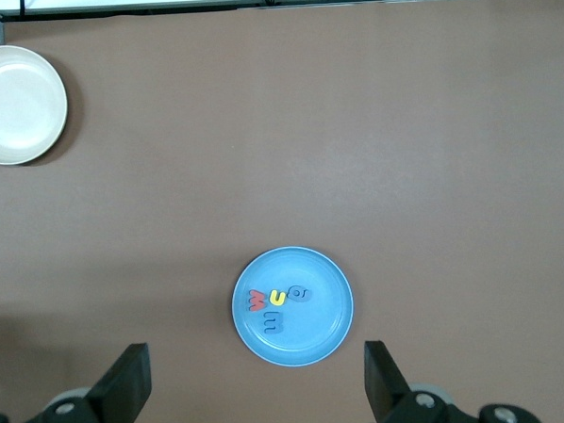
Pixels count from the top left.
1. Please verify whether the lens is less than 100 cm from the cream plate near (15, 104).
Yes.
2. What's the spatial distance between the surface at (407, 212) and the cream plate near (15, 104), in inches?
27.7 in.
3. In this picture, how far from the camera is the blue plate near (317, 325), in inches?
24.1 in.
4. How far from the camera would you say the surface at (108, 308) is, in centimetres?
62.7 cm.
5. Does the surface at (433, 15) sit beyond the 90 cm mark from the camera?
No.
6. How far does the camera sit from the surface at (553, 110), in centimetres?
61.0 cm.
